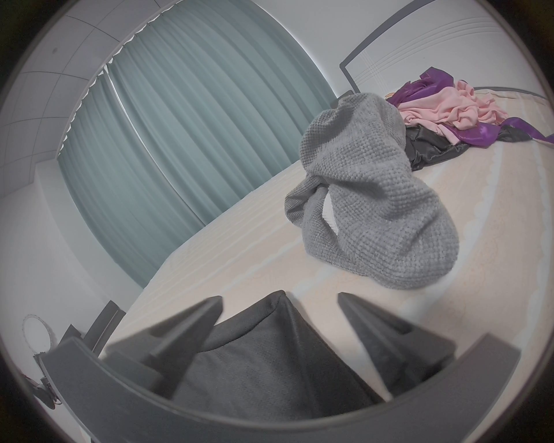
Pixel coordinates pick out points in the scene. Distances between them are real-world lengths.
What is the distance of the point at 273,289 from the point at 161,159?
62.05 inches

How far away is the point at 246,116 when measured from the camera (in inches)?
42.67

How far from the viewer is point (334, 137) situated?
0.14 meters

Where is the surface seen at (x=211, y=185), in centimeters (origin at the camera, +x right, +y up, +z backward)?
(-58.8, 31.9, -125.7)

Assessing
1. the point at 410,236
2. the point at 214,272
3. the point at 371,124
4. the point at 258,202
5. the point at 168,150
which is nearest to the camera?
the point at 410,236

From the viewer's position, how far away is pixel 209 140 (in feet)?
3.66

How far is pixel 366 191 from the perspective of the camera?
0.292ft

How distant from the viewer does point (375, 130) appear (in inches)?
3.44

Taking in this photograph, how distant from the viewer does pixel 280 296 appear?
130mm

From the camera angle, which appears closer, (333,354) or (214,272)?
(333,354)

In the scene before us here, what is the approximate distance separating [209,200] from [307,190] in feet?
4.21

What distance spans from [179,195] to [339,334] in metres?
1.56

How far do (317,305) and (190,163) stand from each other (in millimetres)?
1451

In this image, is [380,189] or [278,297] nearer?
[380,189]

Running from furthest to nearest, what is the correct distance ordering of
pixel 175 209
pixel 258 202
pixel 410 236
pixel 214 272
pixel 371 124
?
pixel 175 209 → pixel 258 202 → pixel 214 272 → pixel 371 124 → pixel 410 236

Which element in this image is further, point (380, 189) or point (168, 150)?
point (168, 150)

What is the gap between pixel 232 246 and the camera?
13.83 inches

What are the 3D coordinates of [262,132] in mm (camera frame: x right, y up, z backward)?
(-120, 754, -1148)

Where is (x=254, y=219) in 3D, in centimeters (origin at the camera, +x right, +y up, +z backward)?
(-6.2, 0.5, -41.8)

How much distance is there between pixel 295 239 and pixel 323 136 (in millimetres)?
138

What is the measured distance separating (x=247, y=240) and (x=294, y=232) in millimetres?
133

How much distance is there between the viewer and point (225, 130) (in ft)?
3.62

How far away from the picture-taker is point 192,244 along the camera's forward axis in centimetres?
78.8
